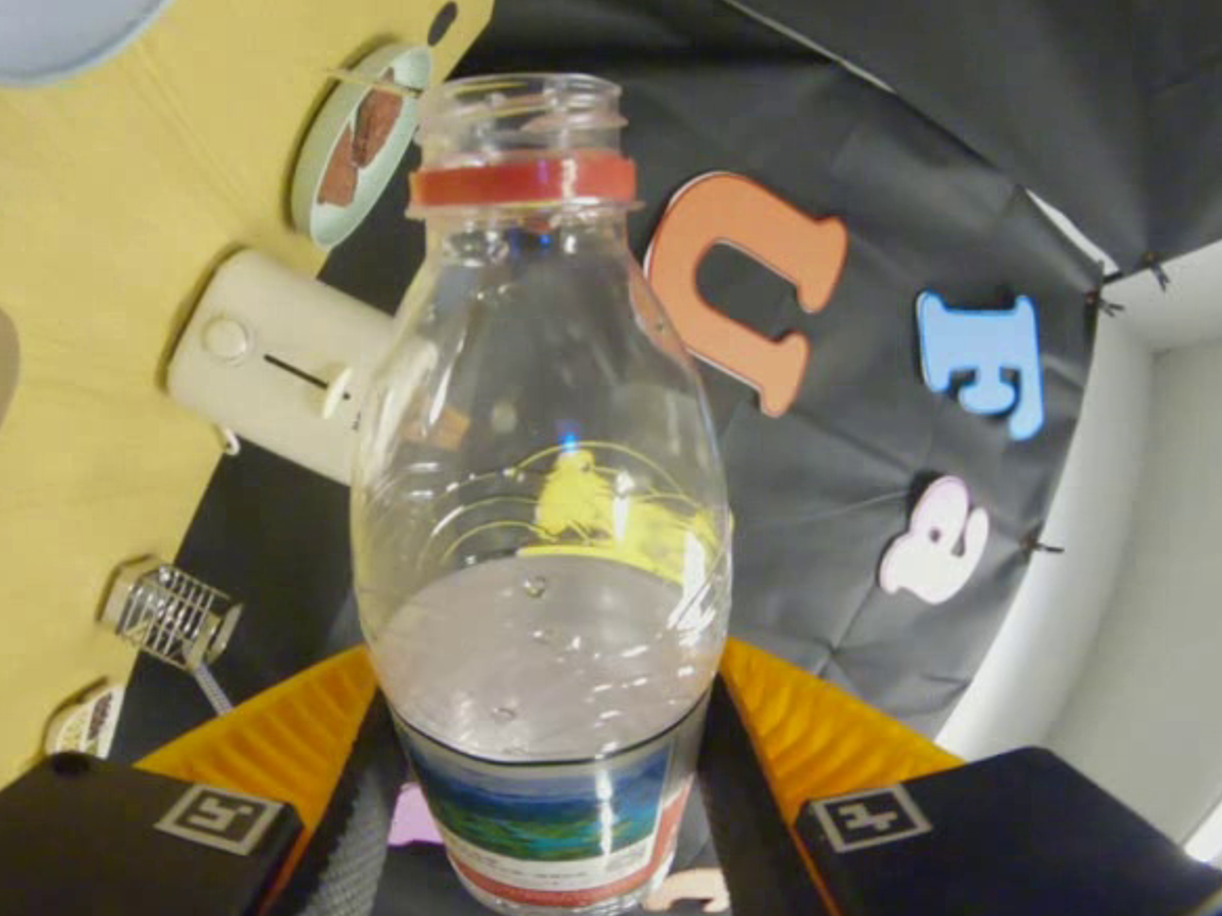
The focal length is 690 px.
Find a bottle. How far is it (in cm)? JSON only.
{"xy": [541, 483], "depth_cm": 8.8}
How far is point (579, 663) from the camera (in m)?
0.086
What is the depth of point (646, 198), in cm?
88.2
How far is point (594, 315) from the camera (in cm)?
9.4
